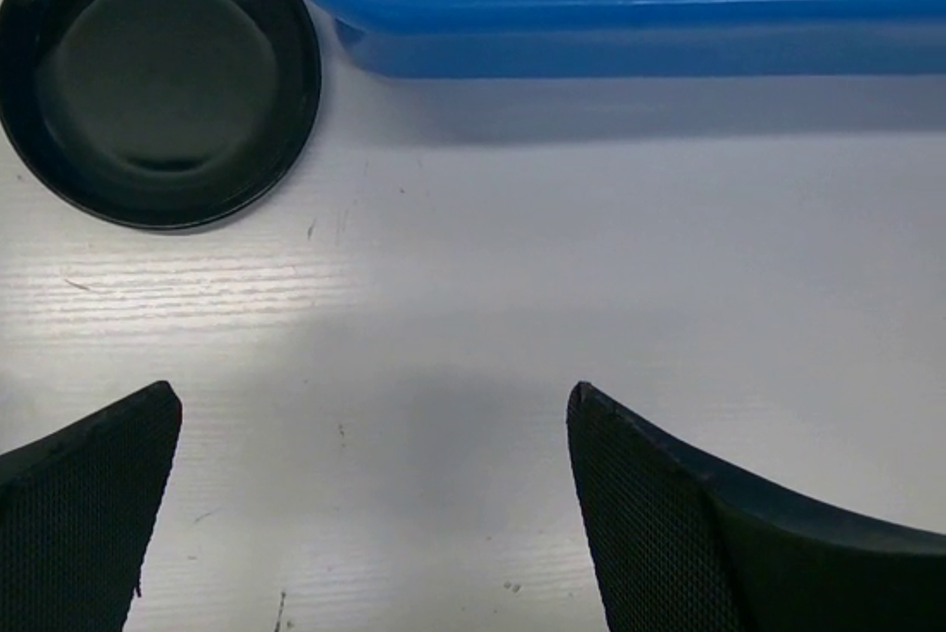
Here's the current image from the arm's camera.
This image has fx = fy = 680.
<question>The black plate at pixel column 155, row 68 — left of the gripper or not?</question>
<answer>yes</answer>
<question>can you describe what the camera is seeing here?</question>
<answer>the camera looks down at a pale, lightly scuffed surface with a round dish in the top left and part of a plastic container along the top edge. two textured gripper fingers reach in from the bottom corners, with nothing held between them.</answer>
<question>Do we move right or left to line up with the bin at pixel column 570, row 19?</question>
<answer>right</answer>
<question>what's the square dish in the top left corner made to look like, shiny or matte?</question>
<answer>the dish in the top left is actually round, not square, and it looks a bit shiny.</answer>
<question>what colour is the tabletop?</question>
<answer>the tabletop is a whitish grey.</answer>
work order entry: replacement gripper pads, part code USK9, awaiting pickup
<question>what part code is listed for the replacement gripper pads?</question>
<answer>the part code listed is USK9.</answer>
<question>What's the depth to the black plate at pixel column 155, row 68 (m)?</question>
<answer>0.32 metres</answer>
